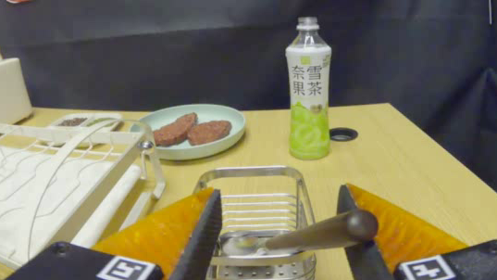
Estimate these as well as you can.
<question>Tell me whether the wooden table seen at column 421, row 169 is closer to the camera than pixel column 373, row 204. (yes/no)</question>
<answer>No</answer>
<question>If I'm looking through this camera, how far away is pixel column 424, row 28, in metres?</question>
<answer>About 0.596 m</answer>
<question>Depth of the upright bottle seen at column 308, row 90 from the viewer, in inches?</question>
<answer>About 14.3 in</answer>
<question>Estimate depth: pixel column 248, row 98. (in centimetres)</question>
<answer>About 71.9 cm</answer>
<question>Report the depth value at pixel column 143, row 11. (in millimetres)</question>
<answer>About 639 mm</answer>
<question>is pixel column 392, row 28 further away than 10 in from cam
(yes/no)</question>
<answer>Yes</answer>
